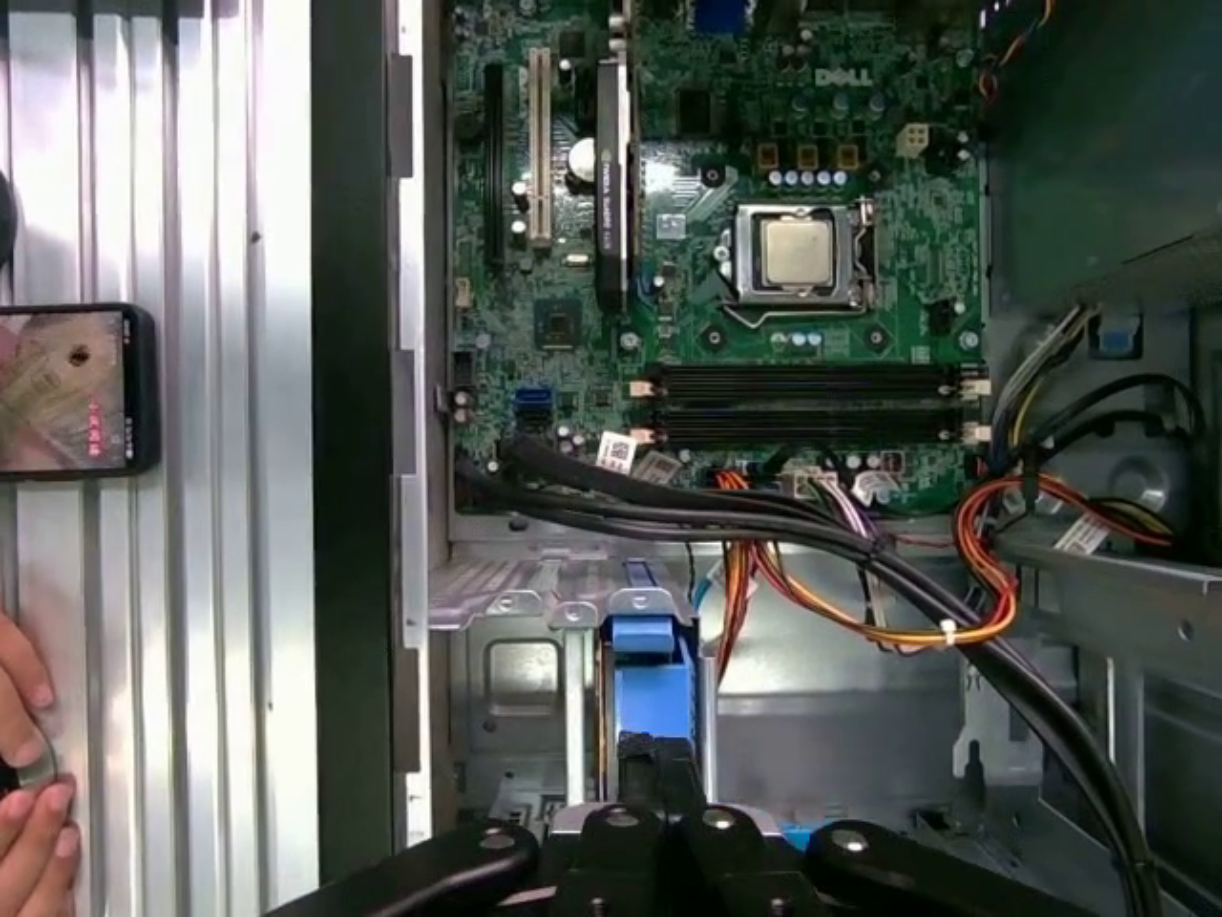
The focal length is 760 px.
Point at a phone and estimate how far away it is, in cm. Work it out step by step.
Pixel: (75, 388)
Opposite edges: (80, 304), (80, 478)
Size in pixels = 478 - 304 = 174 px
True size ≈ 7.9 cm
Depth = focal length · true size / size in pixels = 760 · 7.9 / 174 = 34.5 cm
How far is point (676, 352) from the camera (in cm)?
34.3
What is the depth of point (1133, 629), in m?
0.25
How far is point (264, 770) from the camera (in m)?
0.36
